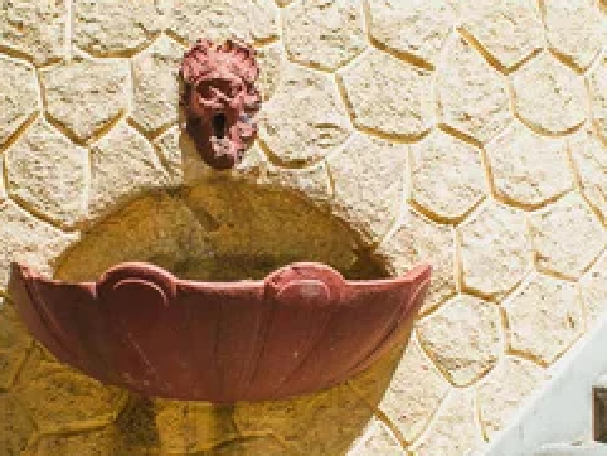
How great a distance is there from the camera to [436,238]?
3.49 metres

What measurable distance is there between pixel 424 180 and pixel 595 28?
2.65 ft

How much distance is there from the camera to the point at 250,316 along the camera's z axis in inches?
120

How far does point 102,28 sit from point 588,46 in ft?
5.10

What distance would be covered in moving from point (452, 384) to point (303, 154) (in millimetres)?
850

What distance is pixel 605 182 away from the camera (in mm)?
3790

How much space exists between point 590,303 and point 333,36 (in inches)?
48.1

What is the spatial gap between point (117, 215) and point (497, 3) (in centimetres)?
134

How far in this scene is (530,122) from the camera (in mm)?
3624

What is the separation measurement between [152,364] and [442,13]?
4.52 feet

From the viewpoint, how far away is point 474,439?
3.55 meters

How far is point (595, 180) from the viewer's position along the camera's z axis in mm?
3764

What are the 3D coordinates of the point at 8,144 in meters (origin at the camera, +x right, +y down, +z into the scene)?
(-0.89, -0.25, 3.38)

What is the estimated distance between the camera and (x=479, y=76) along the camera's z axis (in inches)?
140

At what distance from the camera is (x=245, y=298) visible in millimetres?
3023

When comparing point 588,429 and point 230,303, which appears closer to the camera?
point 230,303

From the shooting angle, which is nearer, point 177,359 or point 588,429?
point 177,359

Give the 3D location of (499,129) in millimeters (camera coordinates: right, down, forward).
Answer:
(603, -303, 3575)

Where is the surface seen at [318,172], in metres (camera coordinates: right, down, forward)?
(0.04, -0.16, 3.36)

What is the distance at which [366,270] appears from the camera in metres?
3.47
